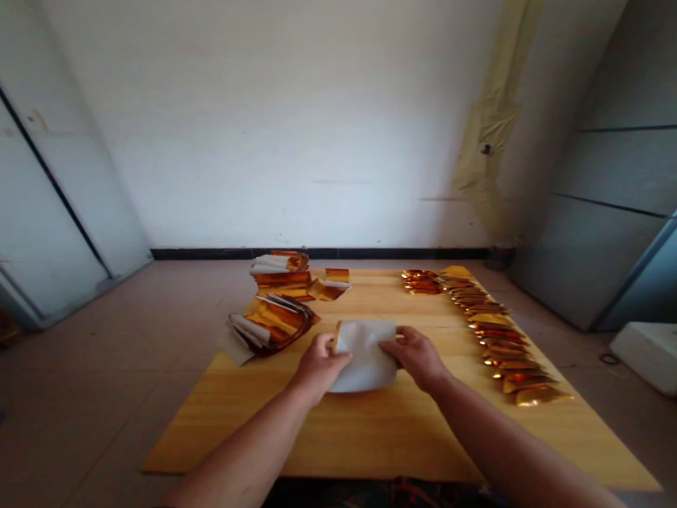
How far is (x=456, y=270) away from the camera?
812 mm

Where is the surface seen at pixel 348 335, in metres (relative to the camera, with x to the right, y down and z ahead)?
(0.019, 0.184, 0.474)

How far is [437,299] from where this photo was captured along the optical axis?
0.67m

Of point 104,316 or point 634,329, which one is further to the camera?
point 104,316

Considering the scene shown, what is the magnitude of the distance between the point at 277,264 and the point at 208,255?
5.021ft

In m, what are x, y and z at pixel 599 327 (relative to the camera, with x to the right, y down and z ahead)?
(1.163, 0.433, 1.194)

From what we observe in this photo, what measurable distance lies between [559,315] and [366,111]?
1756 millimetres

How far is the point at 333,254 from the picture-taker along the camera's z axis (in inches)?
79.35

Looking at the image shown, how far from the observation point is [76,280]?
1460 mm

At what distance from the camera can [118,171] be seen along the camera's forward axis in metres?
1.64

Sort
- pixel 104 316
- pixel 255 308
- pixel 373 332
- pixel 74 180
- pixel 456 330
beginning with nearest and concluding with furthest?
pixel 373 332, pixel 456 330, pixel 255 308, pixel 74 180, pixel 104 316

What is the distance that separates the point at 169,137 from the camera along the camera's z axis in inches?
60.84

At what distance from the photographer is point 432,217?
6.023 feet

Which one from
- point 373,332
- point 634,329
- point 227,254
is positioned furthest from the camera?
point 227,254

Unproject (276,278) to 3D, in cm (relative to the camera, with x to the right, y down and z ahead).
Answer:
(-17.3, 9.2, 77.9)

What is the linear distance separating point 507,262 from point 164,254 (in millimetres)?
2377

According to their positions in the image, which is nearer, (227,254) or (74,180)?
(74,180)

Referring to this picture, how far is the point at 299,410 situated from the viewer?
0.34 meters

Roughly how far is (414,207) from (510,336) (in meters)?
1.41

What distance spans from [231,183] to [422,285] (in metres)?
1.49

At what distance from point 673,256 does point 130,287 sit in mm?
2742

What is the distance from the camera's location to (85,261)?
149.0 centimetres

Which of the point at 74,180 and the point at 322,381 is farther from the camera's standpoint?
the point at 74,180
